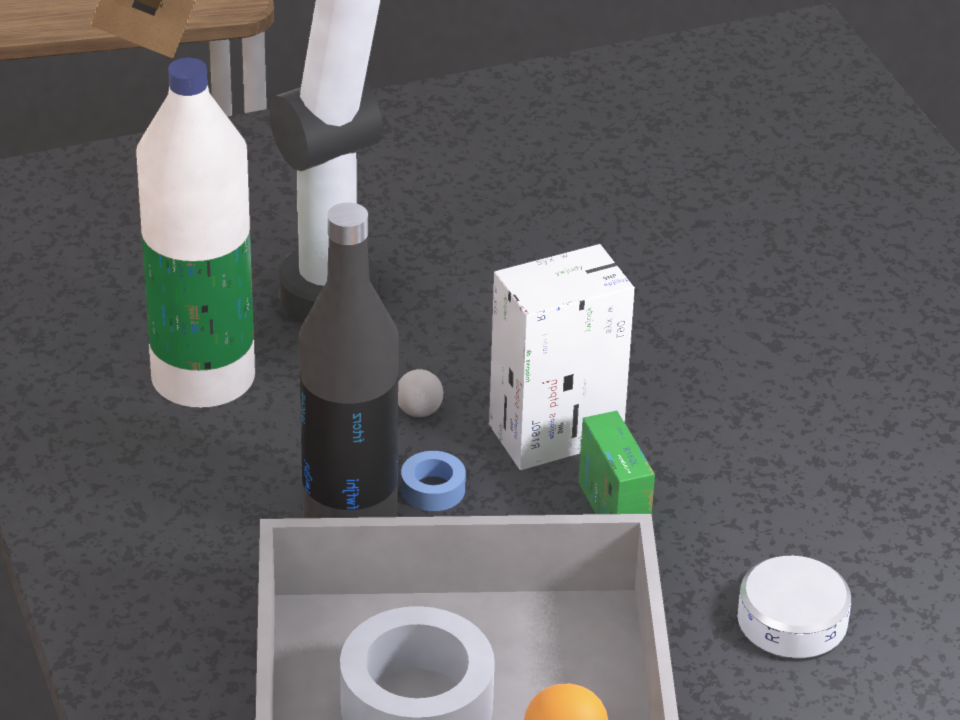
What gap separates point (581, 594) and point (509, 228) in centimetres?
47.9

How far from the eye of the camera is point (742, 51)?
9.294 feet

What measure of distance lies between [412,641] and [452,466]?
216 mm

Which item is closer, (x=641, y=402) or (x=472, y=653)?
(x=472, y=653)

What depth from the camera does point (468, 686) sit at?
2086mm

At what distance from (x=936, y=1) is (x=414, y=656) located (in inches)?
100.86

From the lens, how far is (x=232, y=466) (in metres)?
2.342

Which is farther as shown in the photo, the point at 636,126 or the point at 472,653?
the point at 636,126

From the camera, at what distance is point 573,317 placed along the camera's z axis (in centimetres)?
226.4

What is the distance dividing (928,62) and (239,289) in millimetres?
2217

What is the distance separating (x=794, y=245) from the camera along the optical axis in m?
2.590

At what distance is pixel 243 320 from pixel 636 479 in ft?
1.202

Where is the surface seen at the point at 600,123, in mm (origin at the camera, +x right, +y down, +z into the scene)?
(115, -226, 2731)

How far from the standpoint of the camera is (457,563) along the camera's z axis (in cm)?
221.0

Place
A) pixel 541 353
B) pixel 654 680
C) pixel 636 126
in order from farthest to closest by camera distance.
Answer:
pixel 636 126 > pixel 541 353 > pixel 654 680

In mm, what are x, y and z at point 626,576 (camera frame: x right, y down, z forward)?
(114, 169, 2227)

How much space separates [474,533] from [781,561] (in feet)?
0.791

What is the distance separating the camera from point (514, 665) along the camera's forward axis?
217.1cm

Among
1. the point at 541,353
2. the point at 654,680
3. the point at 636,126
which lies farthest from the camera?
the point at 636,126

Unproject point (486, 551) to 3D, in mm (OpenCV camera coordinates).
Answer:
(5, 148, 2203)

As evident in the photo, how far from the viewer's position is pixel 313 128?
2.352 m

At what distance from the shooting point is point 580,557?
2.212m
